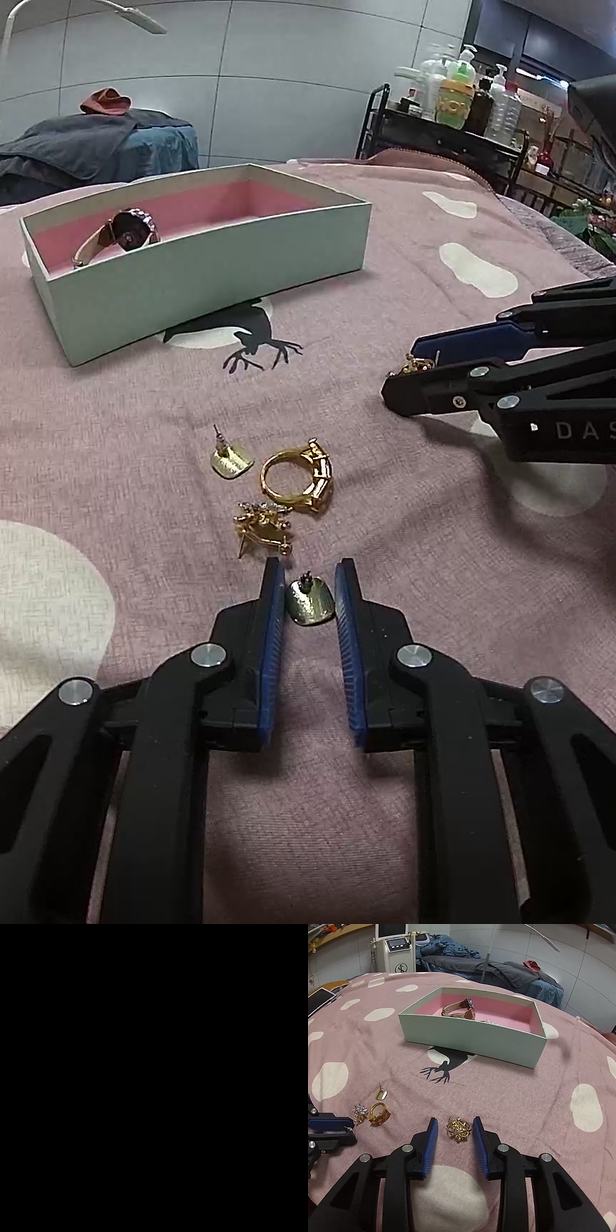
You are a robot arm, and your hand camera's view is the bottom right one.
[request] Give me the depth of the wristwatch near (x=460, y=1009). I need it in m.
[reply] 0.274m
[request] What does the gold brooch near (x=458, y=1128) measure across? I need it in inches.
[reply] 0.9in
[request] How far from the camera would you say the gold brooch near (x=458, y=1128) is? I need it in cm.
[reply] 12.1cm
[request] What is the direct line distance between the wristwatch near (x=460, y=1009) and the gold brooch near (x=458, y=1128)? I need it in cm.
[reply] 24.6cm
